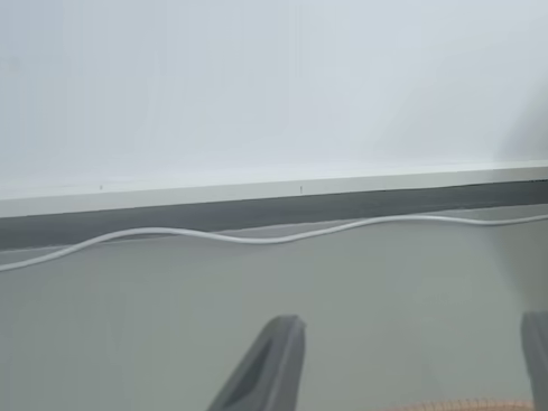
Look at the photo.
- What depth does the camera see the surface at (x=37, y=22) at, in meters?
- I'd estimate 0.546 meters.
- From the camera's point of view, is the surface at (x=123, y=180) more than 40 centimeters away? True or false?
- True
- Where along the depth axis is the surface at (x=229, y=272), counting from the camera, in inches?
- 25.9 inches, roughly.
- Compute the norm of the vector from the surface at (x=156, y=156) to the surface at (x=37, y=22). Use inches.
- Best guess: 6.4 inches.
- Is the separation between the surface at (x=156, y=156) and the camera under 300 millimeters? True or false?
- False
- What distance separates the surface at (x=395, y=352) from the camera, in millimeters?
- Estimated at 563 millimeters.
